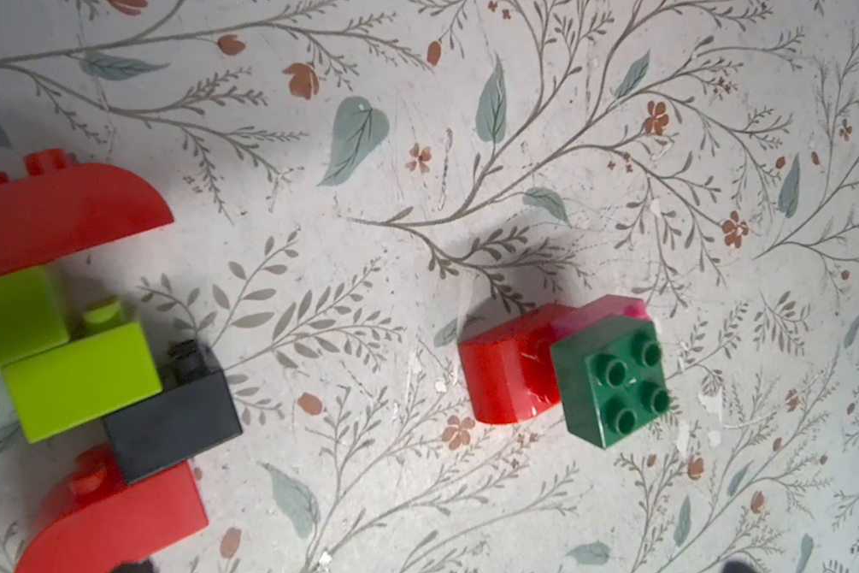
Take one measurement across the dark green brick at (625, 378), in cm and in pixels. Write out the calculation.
Actual size ~ 3.5 cm
Opposite edges: (561, 393), (662, 371)
Apparent size = sqrt((662 - 561)**2 + (393 - 371)**2) = 103 px
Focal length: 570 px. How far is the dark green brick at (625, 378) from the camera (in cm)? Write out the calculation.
Distance from the camera = focal length * actual size / apparent size = 570 * 3.5 / 103 = 19.4 cm
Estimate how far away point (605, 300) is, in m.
0.226
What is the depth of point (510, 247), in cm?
23.6
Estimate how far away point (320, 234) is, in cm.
20.0
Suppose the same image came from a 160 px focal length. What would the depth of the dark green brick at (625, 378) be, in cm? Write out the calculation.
Distance from the camera = focal length * actual size / apparent size = 160 * 3.5 / 103 = 5.4 cm
